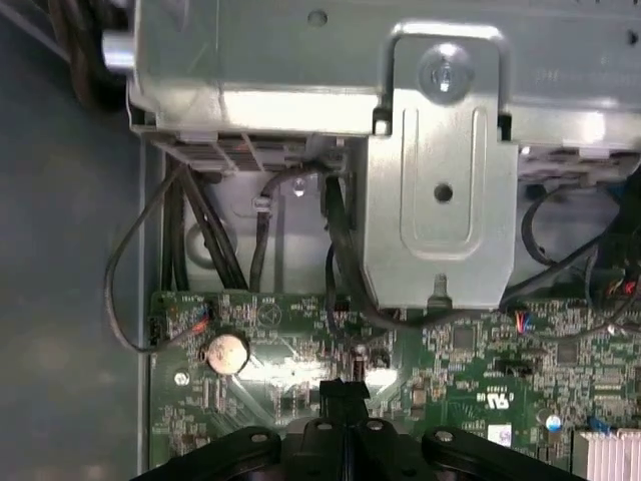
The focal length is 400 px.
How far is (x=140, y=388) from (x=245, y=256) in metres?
0.084

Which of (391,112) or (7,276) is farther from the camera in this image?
(391,112)

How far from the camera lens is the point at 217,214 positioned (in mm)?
217

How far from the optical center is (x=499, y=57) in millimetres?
123

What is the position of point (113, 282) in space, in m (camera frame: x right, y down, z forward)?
(-0.086, 0.015, 0.164)

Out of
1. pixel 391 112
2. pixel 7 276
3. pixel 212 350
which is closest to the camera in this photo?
pixel 7 276

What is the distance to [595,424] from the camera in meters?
0.210

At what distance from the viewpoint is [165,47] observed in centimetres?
11.3

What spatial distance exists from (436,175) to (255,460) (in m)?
0.095

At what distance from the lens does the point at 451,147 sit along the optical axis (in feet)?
0.402

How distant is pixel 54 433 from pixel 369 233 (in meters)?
0.120

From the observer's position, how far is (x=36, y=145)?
0.370ft

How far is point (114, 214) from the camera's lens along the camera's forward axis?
0.541 ft

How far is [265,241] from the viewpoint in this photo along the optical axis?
21.7 cm

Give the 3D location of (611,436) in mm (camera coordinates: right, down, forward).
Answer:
(155, 102, 208)

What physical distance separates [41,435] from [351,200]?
0.123m

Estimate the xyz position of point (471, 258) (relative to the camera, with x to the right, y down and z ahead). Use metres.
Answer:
(0.047, 0.004, 0.124)

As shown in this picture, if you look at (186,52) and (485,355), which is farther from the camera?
(485,355)

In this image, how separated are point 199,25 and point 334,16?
0.040 meters

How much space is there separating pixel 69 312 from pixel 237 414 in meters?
0.106

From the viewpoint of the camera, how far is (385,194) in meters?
0.122

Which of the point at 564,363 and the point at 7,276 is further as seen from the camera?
the point at 564,363

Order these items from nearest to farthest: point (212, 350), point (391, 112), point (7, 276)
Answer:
point (7, 276), point (391, 112), point (212, 350)
